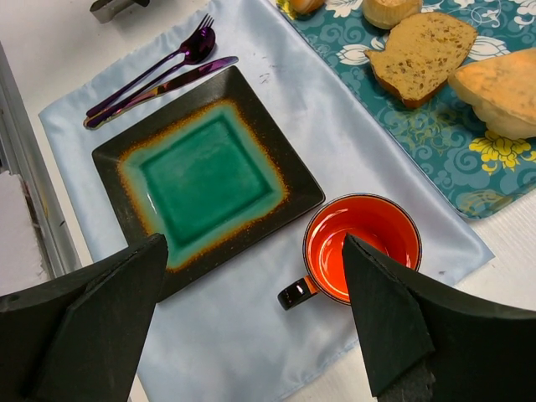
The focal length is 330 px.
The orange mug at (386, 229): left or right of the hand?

right

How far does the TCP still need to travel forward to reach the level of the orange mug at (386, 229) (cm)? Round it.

9 centimeters

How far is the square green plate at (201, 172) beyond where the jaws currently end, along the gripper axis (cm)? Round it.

19 centimeters

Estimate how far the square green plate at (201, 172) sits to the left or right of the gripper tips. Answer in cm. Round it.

left 7 centimeters

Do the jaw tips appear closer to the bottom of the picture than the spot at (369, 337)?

no

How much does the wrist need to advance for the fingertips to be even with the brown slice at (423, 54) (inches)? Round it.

11 inches

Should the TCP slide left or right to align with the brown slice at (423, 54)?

right

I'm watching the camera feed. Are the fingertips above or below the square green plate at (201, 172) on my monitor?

below

